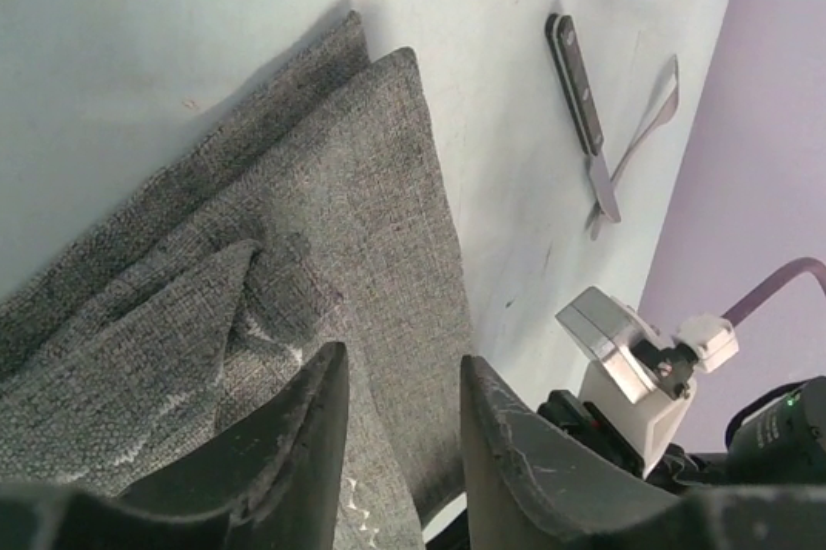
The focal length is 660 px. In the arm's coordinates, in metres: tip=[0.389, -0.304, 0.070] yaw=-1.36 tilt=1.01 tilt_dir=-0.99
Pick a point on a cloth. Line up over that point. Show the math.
Cloth: at (278, 250)
Going straight down, the gripper lands at: (320, 332)
Offset right in the picture ≈ -0.006 m
Offset up in the picture ≈ 0.025 m
Picture right, in the arm's axes = (cos(yaw), sin(yaw)) = (cos(-1.36), sin(-1.36)) = (0.209, -0.978)
Picture up, in the arm's axes = (-sin(yaw), cos(yaw)) = (0.978, 0.209)
Move = offset right × picture right + offset up × picture up = -0.006 × (0.209, -0.978) + 0.025 × (0.978, 0.209) = (0.023, 0.011) m
Goal = tip + move = (0.389, -0.304) + (0.023, 0.011) = (0.412, -0.293) m
Distance to move = √(0.023² + 0.011²) = 0.025 m
Lined up before the move (within 0.02 m)? 0.025 ≥ 0.02, so no
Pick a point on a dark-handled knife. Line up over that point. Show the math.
Dark-handled knife: at (563, 39)
Going straight down, the gripper lands at: (320, 332)
Offset right in the picture ≈ 0.194 m
Offset up in the picture ≈ 0.032 m
Picture right, in the arm's axes = (cos(yaw), sin(yaw)) = (cos(-1.36), sin(-1.36)) = (0.209, -0.978)
Picture up, in the arm's axes = (-sin(yaw), cos(yaw)) = (0.978, 0.209)
Move = offset right × picture right + offset up × picture up = 0.194 × (0.209, -0.978) + 0.032 × (0.978, 0.209) = (0.072, -0.183) m
Goal = tip + move = (0.389, -0.304) + (0.072, -0.183) = (0.461, -0.487) m
Distance to move = √(0.072² + (-0.183)²) = 0.197 m
Lined up before the move (within 0.02 m)? 0.197 ≥ 0.02, so no
